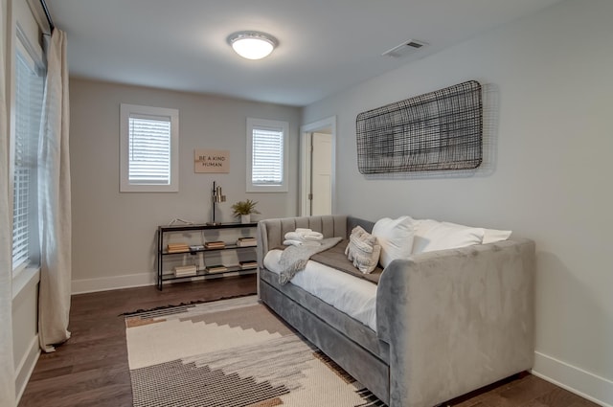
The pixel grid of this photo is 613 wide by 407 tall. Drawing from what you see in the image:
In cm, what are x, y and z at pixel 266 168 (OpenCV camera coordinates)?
(-56, -50, 491)

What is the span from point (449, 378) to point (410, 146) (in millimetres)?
1955

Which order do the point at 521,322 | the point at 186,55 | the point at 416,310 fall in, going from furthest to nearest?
the point at 186,55, the point at 521,322, the point at 416,310

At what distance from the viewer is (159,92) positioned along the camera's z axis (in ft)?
13.7

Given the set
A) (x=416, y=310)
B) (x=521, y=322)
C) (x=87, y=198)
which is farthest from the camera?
(x=87, y=198)

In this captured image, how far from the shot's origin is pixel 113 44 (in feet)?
9.36

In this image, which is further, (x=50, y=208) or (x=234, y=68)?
(x=234, y=68)

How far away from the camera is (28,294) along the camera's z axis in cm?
220

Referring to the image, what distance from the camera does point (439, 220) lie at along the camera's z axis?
2.90 metres

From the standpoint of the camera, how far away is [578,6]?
2035 mm

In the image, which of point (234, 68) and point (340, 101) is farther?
point (340, 101)

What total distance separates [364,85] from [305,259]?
2.07 metres

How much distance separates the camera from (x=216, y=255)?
4.53 metres

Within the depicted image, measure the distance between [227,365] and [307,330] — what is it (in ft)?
2.01

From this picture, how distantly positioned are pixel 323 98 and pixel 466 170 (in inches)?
92.2

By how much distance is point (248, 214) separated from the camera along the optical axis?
14.8 ft

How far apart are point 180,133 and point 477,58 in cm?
332

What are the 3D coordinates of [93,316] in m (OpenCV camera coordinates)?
(-1.93, 1.02, 3.13)

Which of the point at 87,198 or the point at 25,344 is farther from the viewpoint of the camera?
the point at 87,198

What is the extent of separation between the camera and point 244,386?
81.0 inches

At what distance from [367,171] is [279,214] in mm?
1736

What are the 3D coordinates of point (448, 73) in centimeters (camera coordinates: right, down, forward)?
(116, -106, 282)

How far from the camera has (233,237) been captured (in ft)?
15.2
